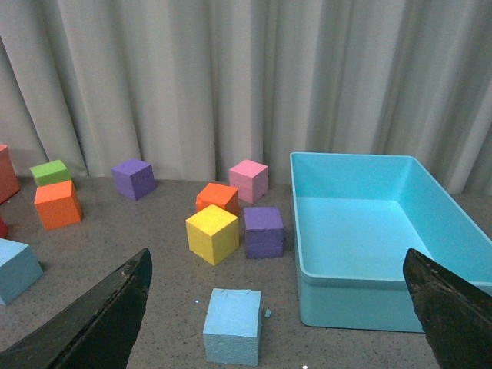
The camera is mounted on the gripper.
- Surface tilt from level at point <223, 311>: 2 deg
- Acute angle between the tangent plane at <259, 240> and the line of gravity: 0 deg
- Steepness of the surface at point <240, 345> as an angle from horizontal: 89 deg
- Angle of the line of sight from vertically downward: 61 deg
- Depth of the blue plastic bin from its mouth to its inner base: 99 mm
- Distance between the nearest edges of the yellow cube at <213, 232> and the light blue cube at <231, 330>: 98 mm
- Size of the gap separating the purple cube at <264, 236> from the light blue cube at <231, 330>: 115 mm
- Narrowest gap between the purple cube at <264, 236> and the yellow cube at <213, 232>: 10 mm
